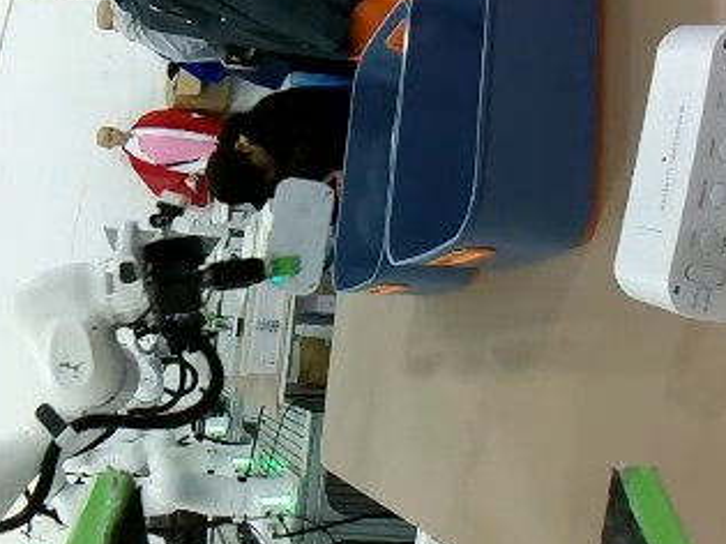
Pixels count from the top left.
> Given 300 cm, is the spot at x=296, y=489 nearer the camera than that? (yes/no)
yes
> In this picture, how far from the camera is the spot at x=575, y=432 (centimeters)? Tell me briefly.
The camera sees the spot at x=575, y=432 at a depth of 54.8 cm.
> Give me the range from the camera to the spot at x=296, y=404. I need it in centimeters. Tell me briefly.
The depth of the spot at x=296, y=404 is 237.4 cm.
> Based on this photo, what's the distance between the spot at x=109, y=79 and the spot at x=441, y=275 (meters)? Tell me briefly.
The real-world distance between the spot at x=109, y=79 and the spot at x=441, y=275 is approximately 4.686 m.
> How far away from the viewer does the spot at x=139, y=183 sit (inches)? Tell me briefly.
From the lens, the spot at x=139, y=183 is about 198.7 in away.
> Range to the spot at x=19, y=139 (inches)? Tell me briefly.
The camera sees the spot at x=19, y=139 at a depth of 183.0 in.
